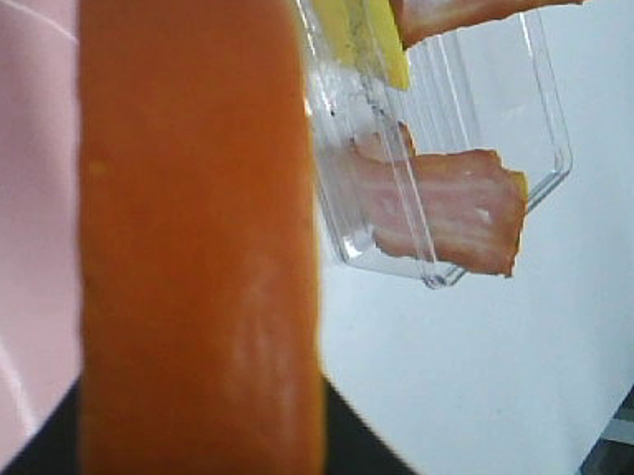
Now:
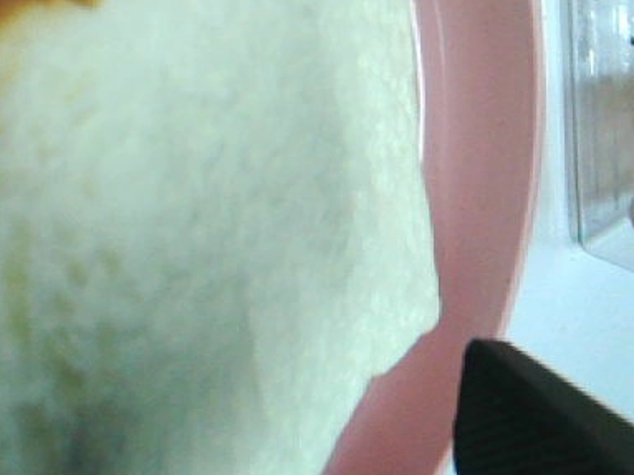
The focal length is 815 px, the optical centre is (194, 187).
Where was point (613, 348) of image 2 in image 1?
[400, 341]
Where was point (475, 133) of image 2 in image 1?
hidden
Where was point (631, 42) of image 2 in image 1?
[332, 114]
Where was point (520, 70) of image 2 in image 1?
hidden
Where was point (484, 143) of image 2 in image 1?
hidden
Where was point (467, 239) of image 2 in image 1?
hidden
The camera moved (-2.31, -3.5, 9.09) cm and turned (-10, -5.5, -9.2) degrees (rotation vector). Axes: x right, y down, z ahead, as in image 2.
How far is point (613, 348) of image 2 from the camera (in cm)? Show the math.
In image 1: (400, 341)
Lens distortion: small
Corrected for the turn = (400, 341) rotated by (10, 5.5, 9.2) degrees = (464, 237)
Disparity in x = 464 - 613 = -149 px
Pixels from centre = 464 - 194 = 270 px
Depth = (focal length × move right - pixels from centre × move ahead) / disparity = (815 × (-2.31) - 270 × 9.09) / (-149) = (-1882.65 - 2454.3) / (-149) = -4336.95 / (-149) = 29.1 cm
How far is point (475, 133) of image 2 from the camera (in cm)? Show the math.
In image 1: hidden, so can't triangulate
Estimated depth ≈ 19.4 cm
